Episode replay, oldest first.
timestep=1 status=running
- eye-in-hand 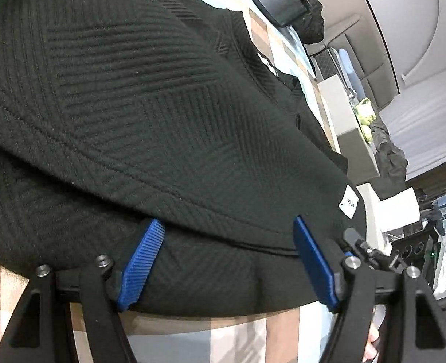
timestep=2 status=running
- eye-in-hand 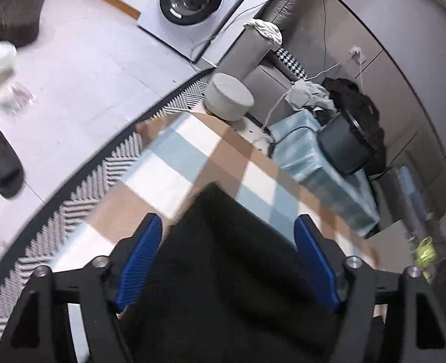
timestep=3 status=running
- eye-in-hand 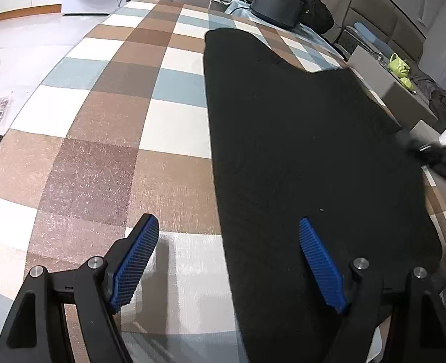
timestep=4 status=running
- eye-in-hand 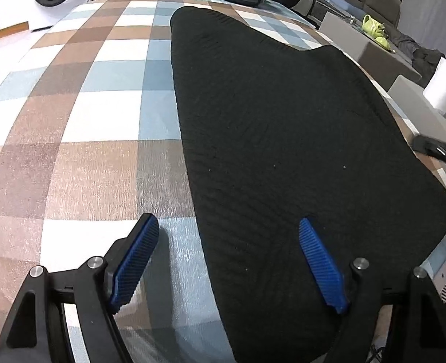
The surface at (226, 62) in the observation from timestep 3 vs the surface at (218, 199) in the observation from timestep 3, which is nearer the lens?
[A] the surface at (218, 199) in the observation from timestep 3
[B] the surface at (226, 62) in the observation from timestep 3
A

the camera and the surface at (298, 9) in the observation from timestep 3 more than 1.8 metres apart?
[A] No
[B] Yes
A

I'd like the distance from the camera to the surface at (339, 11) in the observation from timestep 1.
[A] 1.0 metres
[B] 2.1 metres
B

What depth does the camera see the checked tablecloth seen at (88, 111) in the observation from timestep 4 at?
0.2 metres.

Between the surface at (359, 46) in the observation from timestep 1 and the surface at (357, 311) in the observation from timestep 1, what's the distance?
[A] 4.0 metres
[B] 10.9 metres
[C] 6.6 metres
A

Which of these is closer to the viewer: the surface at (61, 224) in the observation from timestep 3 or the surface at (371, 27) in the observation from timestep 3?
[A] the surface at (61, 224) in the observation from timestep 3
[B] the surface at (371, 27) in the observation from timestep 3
A

